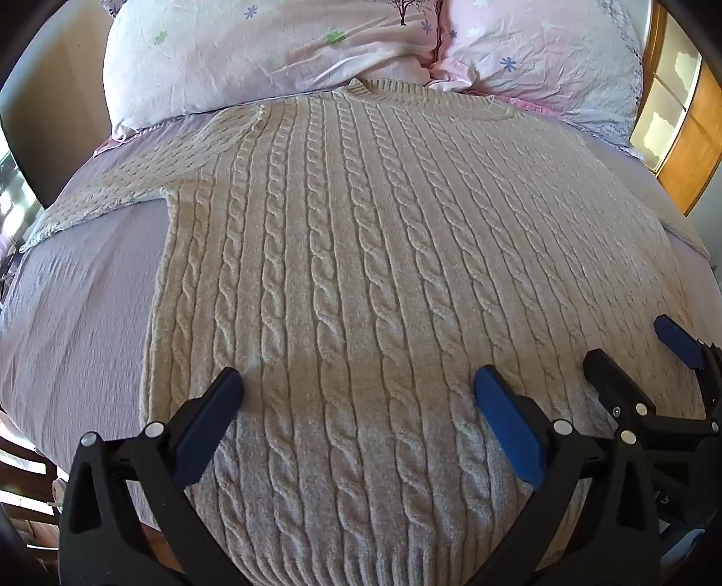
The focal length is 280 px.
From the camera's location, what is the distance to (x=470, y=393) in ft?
0.347

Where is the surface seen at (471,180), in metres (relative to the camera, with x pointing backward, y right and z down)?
(-0.179, 0.082, -0.083)

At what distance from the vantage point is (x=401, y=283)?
13.3 centimetres

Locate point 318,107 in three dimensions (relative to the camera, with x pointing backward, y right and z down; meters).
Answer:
(-0.250, -0.045, -0.205)

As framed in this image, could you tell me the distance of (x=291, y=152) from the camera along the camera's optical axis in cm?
19.5

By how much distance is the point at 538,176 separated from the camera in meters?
0.191

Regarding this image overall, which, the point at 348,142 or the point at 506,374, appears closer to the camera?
the point at 506,374

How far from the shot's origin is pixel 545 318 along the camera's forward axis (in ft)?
0.403

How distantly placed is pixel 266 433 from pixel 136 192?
0.785 feet

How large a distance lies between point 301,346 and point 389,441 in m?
0.054

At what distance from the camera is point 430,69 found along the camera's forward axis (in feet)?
0.938

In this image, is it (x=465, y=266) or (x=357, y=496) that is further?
(x=465, y=266)

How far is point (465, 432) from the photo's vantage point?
0.319 feet

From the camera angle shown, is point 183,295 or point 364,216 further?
point 364,216

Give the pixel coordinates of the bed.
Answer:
(81, 307)

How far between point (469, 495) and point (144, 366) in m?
0.157

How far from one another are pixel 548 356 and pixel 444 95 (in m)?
0.339

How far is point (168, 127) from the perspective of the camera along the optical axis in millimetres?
272
